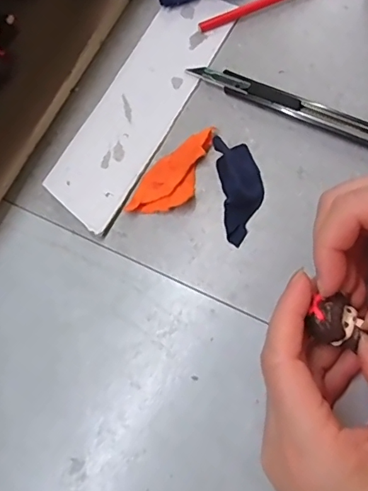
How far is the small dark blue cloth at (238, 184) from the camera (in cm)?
29.6
